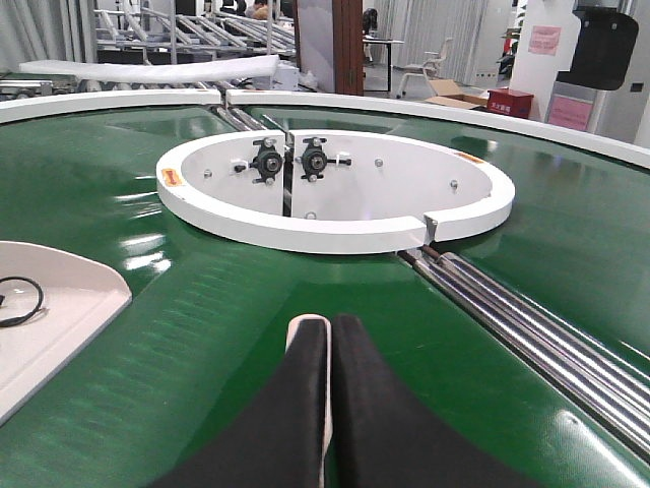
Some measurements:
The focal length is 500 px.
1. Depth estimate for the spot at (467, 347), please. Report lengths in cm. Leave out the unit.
51.5
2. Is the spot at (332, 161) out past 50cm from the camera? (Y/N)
Y
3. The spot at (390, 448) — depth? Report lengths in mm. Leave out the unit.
66
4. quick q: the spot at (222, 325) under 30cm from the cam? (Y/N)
N
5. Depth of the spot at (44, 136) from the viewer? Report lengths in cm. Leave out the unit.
110.9
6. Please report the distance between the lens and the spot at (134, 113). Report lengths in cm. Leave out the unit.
139.5
